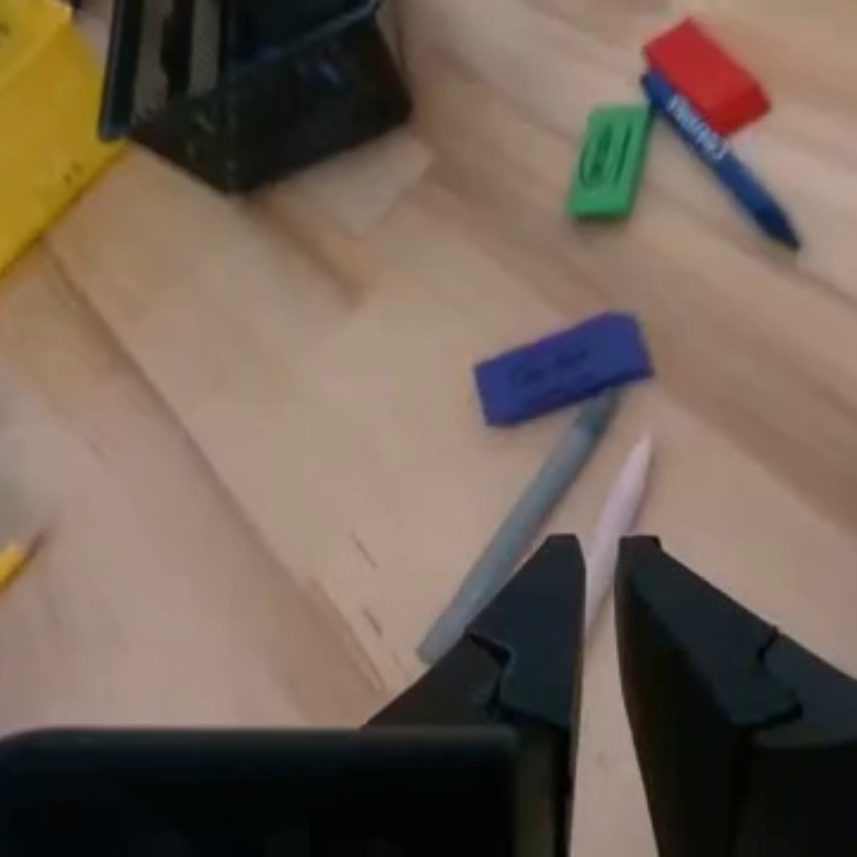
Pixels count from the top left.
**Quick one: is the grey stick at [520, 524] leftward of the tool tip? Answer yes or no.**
yes

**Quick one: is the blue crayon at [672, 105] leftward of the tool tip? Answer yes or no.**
no

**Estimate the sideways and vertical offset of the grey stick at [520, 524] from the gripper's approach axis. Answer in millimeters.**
Go 14 millimeters left and 40 millimeters down.

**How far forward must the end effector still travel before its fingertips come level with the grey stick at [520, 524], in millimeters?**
Close to 92 millimeters.

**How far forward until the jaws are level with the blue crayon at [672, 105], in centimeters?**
Roughly 17.7 centimeters.

